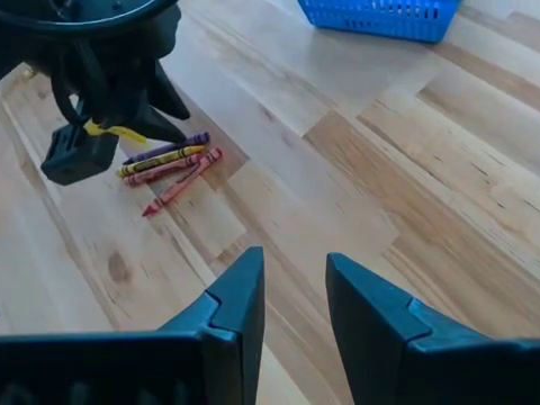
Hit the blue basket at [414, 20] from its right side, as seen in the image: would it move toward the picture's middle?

yes

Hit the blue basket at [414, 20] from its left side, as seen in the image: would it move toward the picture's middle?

no

